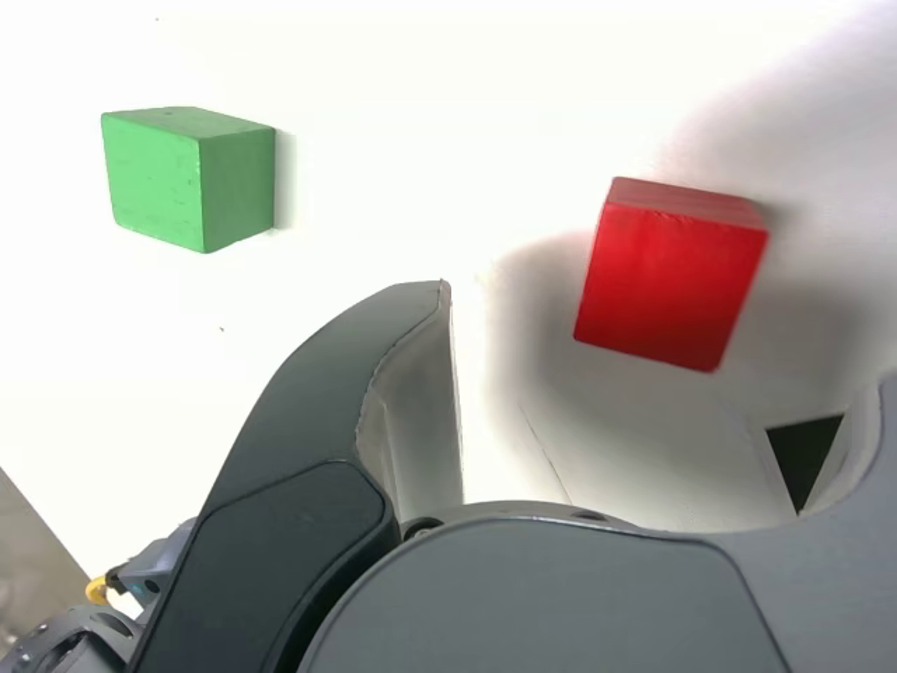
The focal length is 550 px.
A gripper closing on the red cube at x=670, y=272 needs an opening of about 4.0 cm.
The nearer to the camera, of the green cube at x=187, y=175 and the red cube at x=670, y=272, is the red cube.
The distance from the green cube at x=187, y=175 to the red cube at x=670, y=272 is 15.2 cm.
